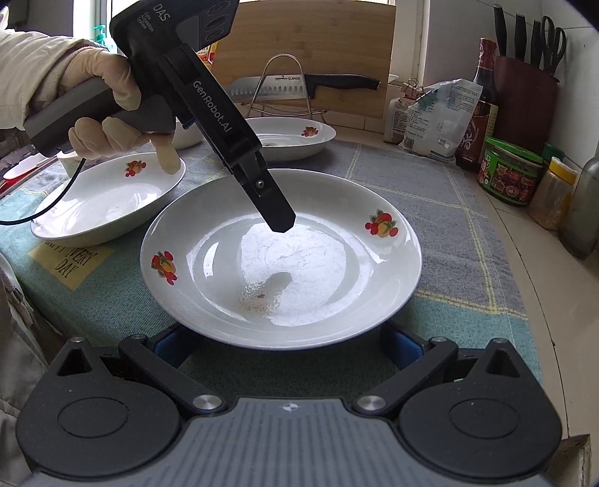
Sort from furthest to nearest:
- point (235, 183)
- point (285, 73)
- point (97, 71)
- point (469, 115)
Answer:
point (285, 73) > point (469, 115) > point (235, 183) > point (97, 71)

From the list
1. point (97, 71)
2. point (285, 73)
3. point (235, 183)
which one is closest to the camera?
point (97, 71)

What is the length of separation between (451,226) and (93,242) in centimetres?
32.7

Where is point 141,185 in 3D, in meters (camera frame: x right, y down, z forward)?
(-0.172, -0.083, 0.284)

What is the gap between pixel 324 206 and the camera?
9.05 inches

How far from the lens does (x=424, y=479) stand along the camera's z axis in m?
0.032

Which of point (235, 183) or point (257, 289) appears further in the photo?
point (235, 183)

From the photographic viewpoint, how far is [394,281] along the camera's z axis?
0.153m

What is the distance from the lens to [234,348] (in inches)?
5.52

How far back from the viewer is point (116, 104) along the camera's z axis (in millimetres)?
144

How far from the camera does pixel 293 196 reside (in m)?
0.237

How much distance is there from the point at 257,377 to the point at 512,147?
1.332 feet

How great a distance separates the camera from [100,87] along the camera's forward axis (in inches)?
5.25

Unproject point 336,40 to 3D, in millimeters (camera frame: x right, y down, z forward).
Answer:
(84, -387, 384)

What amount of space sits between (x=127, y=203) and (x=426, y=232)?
0.972 ft

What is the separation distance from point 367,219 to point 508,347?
156 mm

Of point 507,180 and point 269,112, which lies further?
point 269,112

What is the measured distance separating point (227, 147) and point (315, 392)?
0.127 m

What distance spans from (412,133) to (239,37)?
0.390 m

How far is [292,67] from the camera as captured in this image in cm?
41.6

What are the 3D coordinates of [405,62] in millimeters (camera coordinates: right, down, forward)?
(260, -436, 474)

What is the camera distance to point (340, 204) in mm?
226

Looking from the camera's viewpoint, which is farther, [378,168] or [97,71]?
[378,168]
